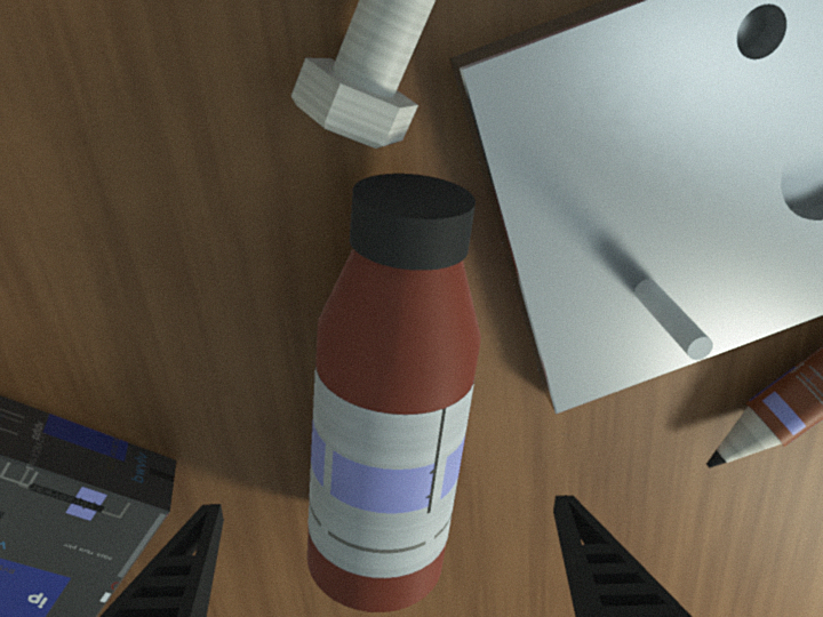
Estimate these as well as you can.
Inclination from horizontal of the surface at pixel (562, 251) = 0°
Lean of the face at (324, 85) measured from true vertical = 30°
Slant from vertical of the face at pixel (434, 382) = 76°
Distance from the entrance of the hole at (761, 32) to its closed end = 0.009 m
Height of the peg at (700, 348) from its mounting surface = 0.032 m
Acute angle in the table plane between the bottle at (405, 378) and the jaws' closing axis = 84°
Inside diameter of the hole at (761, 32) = 0.014 m
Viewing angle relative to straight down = 32°
